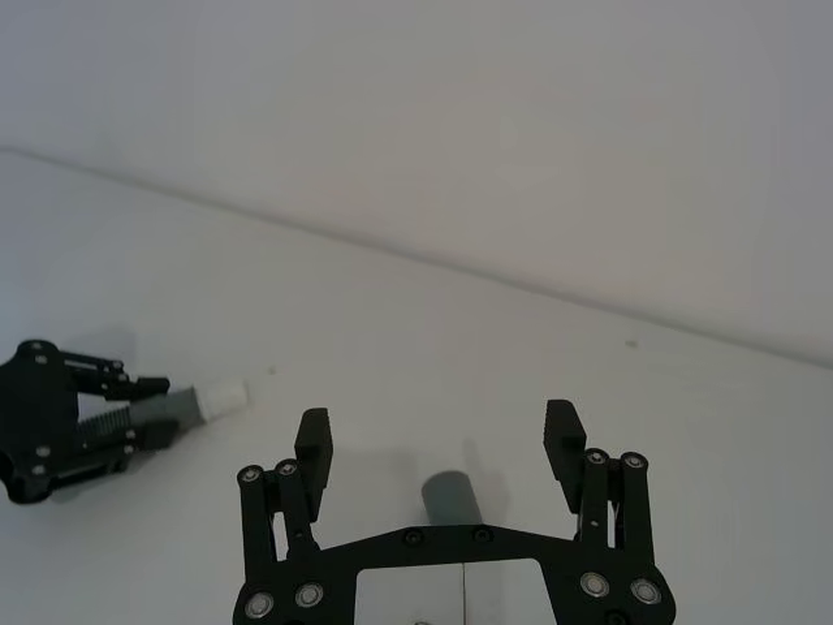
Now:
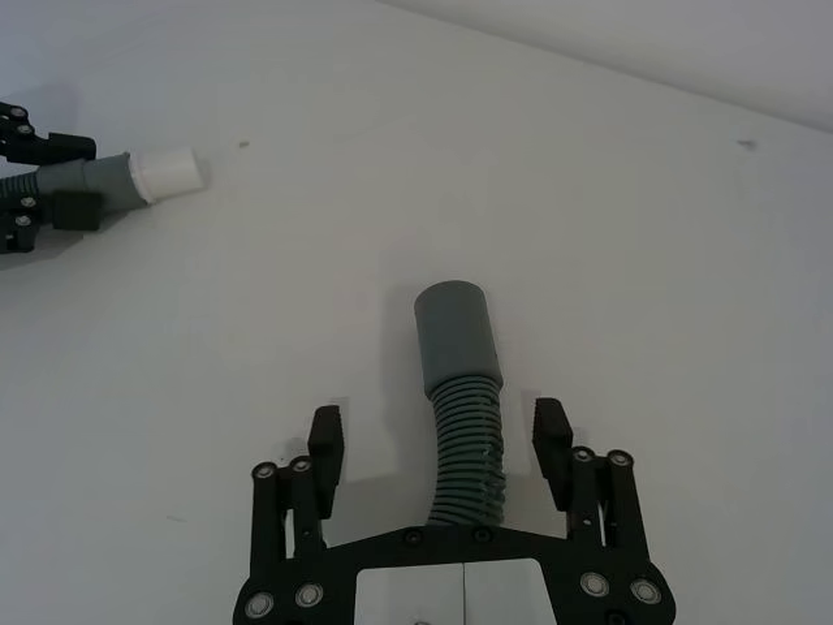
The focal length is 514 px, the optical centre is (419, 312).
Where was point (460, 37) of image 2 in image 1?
[422, 273]
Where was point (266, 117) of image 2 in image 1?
[288, 346]
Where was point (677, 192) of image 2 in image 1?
[590, 384]
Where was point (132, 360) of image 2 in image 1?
[214, 552]
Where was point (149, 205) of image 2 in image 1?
[206, 423]
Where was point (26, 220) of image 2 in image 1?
[130, 449]
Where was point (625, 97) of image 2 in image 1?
[544, 313]
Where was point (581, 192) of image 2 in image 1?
[525, 389]
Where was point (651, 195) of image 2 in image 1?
[573, 388]
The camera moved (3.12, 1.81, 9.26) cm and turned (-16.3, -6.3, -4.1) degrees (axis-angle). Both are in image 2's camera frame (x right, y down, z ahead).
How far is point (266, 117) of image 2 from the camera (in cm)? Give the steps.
Match in image 1: (288, 346)
Lens distortion: small
Corrected for the turn = (288, 346) rotated by (16.3, 6.3, 4.1) degrees = (348, 191)
Parallax in x = 348 − 266 = 82 px
Pixels from centre = 348 − 419 = -71 px
Depth = (focal length × move right − pixels from centre × move ahead) / parallax = (514 × 3.12 − (-71) × 9.26) / 82 = (1603.68 − (-657.46)) / 82 = 2261.14 / 82 = 27.6 cm
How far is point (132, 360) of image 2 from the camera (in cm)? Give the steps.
Match in image 1: (214, 552)
Lens distortion: small
Corrected for the turn = (214, 552) rotated by (16.3, 6.3, 4.1) degrees = (281, 374)
Parallax in x = 281 − 132 = 149 px
Pixels from centre = 281 − 419 = -138 px
Depth = (focal length × move right − pixels from centre × move ahead) / parallax = (514 × 3.12 − (-138) × 9.26) / 149 = (1603.68 − (-1277.88)) / 149 = 2881.56 / 149 = 19.3 cm
